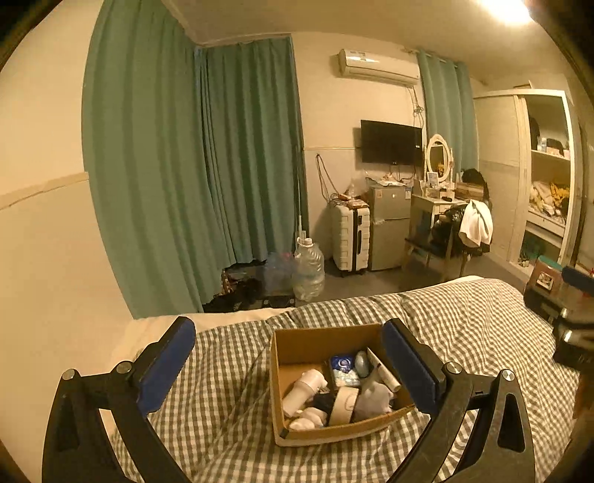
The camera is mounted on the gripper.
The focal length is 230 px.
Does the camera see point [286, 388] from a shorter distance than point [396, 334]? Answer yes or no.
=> No
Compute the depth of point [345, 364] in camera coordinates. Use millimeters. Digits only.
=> 405
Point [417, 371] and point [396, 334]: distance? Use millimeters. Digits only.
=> 22
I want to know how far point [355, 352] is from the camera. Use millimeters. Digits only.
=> 429
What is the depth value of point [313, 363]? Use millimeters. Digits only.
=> 431
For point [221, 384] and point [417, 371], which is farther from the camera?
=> point [221, 384]
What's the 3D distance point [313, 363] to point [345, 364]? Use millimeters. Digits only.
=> 67
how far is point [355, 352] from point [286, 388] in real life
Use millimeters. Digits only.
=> 159
